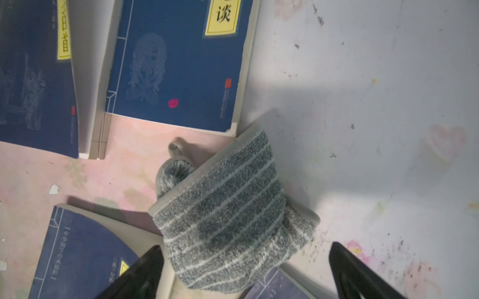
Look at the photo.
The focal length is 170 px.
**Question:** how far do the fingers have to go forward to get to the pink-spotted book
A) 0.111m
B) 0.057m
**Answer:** A)

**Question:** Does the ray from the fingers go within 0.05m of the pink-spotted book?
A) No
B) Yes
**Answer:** A)

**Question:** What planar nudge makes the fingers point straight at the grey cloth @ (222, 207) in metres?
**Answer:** left: 0.012m and up: 0.001m

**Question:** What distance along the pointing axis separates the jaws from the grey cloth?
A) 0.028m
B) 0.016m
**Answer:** A)

